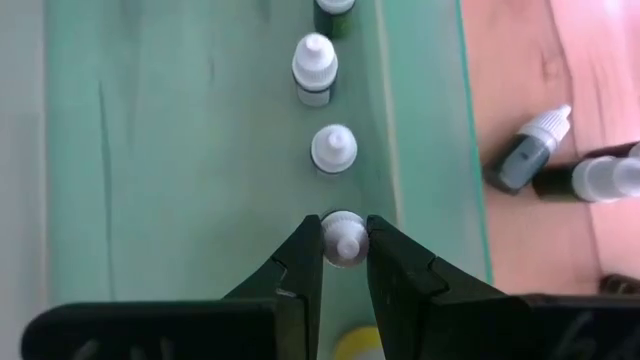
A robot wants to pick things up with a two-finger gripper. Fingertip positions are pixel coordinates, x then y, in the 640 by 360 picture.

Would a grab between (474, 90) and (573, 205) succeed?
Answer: No

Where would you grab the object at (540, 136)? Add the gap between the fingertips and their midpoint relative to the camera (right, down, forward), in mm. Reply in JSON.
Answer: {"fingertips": [[465, 197], [580, 102]], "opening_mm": 74, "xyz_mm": [98, -13, 153]}

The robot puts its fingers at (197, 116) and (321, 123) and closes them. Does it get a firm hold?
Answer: No

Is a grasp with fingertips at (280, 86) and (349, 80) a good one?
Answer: Yes

